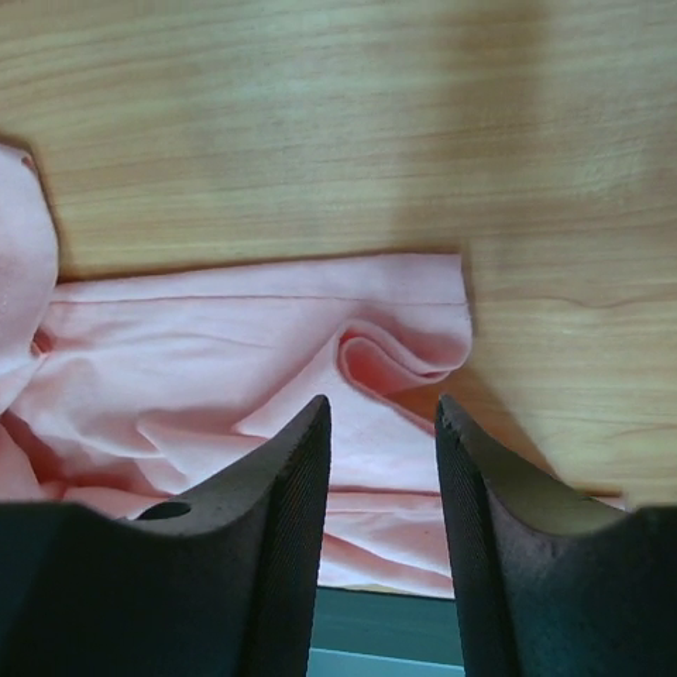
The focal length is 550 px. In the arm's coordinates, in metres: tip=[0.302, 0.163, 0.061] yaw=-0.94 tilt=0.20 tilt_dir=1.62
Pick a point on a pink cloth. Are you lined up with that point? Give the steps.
Pink cloth: pixel (106, 395)
Spot straight below the gripper: (406, 309)
Error right in the picture ≈ -0.138 m
Error up in the picture ≈ -0.072 m
Picture right, in the arm's axes = (cos(yaw), sin(yaw)) = (cos(-0.94), sin(-0.94)) = (0.590, -0.808)
Picture up, in the arm's axes = (-sin(yaw), cos(yaw)) = (0.808, 0.590)
Move = error right × picture right + error up × picture up = -0.138 × (0.590, -0.808) + (-0.072) × (0.808, 0.590) = (-0.140, 0.069) m
Target = tip + move = (0.302, 0.163) + (-0.140, 0.069) = (0.162, 0.232) m
Distance to move = √((-0.140)² + 0.069²) = 0.156 m
Lined up (within 0.02 m)? 0.156 ≥ 0.02, so no
